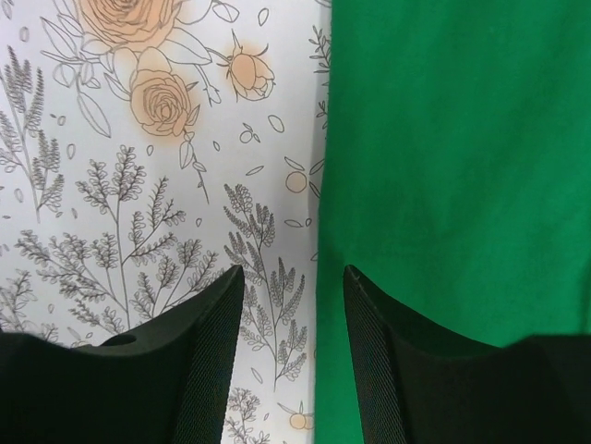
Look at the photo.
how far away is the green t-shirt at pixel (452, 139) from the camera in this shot The green t-shirt at pixel (452, 139) sits about 14.1 cm away.
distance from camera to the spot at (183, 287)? It's 17.7 cm away.
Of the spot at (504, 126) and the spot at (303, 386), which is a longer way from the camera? The spot at (303, 386) is more distant.
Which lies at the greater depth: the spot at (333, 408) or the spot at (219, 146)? The spot at (333, 408), I'd say.
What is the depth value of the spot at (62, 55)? Roughly 14.7 cm from the viewpoint.
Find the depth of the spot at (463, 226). That's 15.2 cm.
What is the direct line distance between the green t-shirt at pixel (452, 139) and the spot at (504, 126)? Straight line: 1.9 cm.
